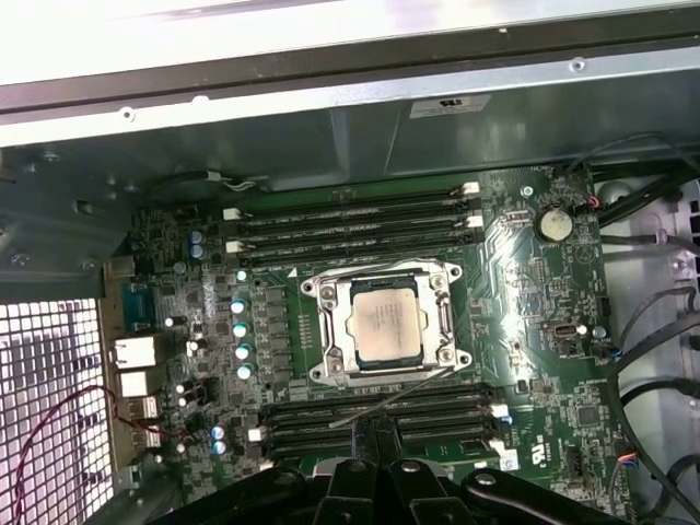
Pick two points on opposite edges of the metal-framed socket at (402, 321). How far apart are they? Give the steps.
Actual size ~ 8.4 cm
Edge pixels: (320, 331), (453, 316)
Size in the image = sqrt((453 - 320)**2 + (331 - 316)**2) = 134 px
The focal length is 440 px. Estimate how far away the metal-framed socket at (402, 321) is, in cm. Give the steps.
Distance from the camera = focal length * actual size / size in the image = 440 * 8.4 / 134 = 27.6 cm
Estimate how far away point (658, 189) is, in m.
0.283
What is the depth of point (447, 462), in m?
0.261
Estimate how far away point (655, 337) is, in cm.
22.8
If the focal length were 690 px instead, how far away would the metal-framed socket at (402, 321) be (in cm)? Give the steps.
Distance from the camera = focal length * actual size / size in the image = 690 * 8.4 / 134 = 43.3 cm
